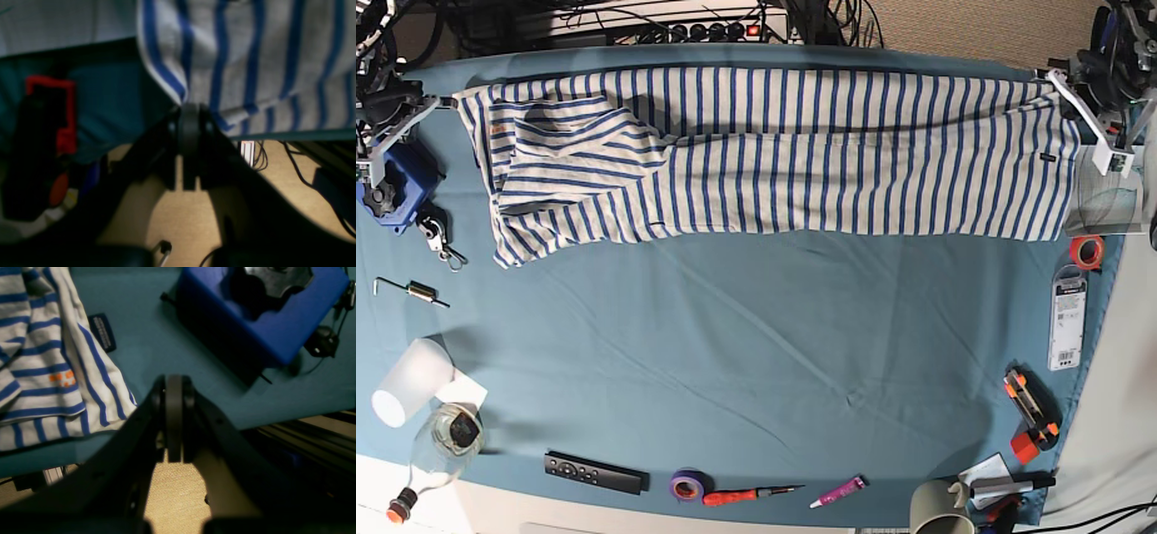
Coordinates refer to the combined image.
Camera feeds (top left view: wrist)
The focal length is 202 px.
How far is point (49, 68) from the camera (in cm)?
13.9
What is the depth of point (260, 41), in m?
0.130
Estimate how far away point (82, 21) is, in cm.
12.6
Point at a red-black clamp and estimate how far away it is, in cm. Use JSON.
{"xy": [47, 141], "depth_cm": 13.2}
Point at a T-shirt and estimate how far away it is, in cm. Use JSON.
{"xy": [281, 56], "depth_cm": 13.3}
